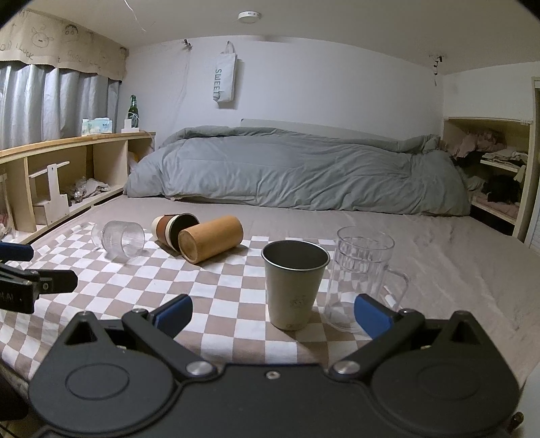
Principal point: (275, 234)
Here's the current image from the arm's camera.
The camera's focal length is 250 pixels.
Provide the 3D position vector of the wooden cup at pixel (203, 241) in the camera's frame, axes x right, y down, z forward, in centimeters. (-13.1, 1.3, 44.0)
